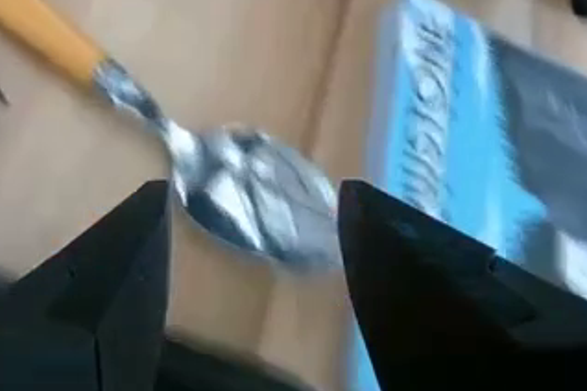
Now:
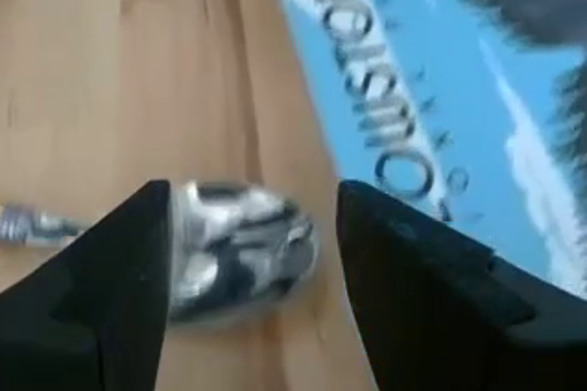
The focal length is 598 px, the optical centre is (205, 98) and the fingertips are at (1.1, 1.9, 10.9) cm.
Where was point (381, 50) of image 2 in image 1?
[439, 130]
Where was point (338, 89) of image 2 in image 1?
[400, 131]
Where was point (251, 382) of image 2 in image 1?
[245, 315]
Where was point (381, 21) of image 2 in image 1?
[448, 107]
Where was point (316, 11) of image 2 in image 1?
[413, 63]
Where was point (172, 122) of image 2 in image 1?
[260, 72]
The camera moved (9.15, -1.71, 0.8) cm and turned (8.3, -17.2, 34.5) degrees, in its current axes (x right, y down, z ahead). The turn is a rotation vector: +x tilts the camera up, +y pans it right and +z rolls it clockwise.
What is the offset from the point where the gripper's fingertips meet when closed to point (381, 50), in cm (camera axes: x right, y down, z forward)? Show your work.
Same point in image 1: (439, 130)
Lens distortion: small
Corrected for the turn = (439, 130) rotated by (-8.3, 17.2, -34.5) degrees = (669, 2)
Parallax in x = 669 − 381 = 288 px
Pixels from centre = 669 − 205 = 464 px
Depth = (focal length × move right − pixels from centre × move ahead) ÷ parallax = (598 × 9.15 − 464 × 0.8) ÷ 288 = (5471.7 − 371.2) ÷ 288 = 5100.5 ÷ 288 = 17.7 cm
Right of the camera = (x − centre x) × depth ÷ focal length = (381 − 205) × 17.7 ÷ 598 = 5.2 cm
Down from the camera = (y − centre y) × depth ÷ focal length = (50 − 98) × 17.7 ÷ 598 = -1.4 cm
From the fingertips = (right, down, depth) − fingertips = (5.2, -1.4, 17.7) − (1.1, 1.9, 10.9) = (4.1, -3.3, 6.8) cm
Would closing now pinch that exact spot? no
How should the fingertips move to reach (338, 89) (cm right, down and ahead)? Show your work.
Same point in image 1: (400, 131)
Lens distortion: small
Corrected for the turn = (400, 131) rotated by (-8.3, 17.2, -34.5) degrees = (626, 31)
Parallax in x = 626 − 338 = 288 px
Pixels from centre = 626 − 205 = 421 px
Depth = (focal length × move right − pixels from centre × move ahead) ÷ parallax = (598 × 9.15 − 421 × 0.8) ÷ 288 = (5471.7 − 336.8) ÷ 288 = 5134.9 ÷ 288 = 17.8 cm
Right of the camera = (x − centre x) × depth ÷ focal length = (338 − 205) × 17.8 ÷ 598 = 4.0 cm
Down from the camera = (y − centre y) × depth ÷ focal length = (89 − 98) × 17.8 ÷ 598 = -0.3 cm
From the fingertips = (right, down, depth) − fingertips = (4.0, -0.3, 17.8) − (1.1, 1.9, 10.9) = (2.9, -2.2, 6.9) cm
Would closing now pinch that exact spot? no
